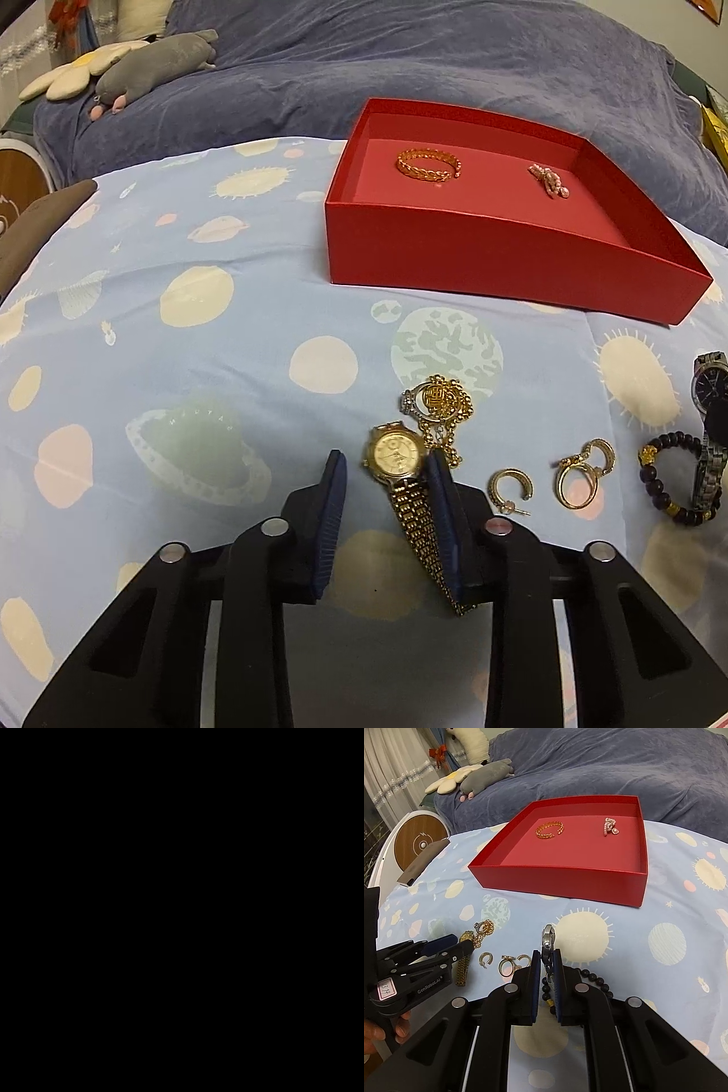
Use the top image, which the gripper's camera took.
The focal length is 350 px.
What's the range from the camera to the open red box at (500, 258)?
Approximately 15.4 cm.
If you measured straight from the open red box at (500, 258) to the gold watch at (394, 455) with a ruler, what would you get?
Approximately 10.6 cm.
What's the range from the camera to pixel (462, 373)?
Approximately 15.0 cm.
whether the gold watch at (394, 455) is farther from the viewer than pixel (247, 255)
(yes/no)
No.
